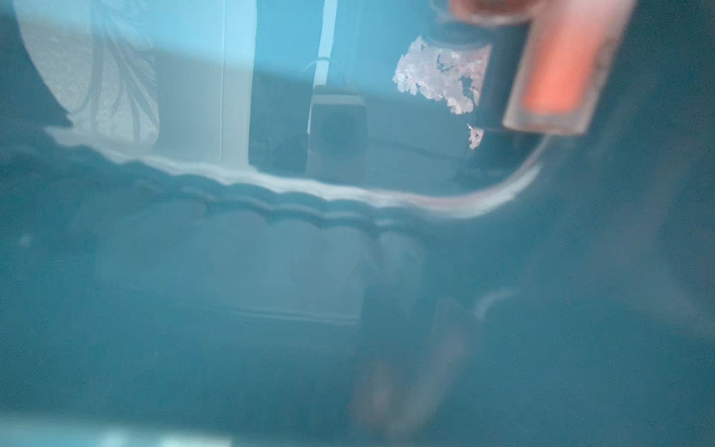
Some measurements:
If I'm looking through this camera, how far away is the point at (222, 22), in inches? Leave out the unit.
2.7
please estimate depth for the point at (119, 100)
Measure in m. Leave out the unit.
0.073
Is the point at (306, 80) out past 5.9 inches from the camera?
no
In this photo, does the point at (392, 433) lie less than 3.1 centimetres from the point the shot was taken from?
no
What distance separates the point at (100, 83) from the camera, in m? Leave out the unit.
0.071
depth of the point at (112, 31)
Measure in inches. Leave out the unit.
2.7
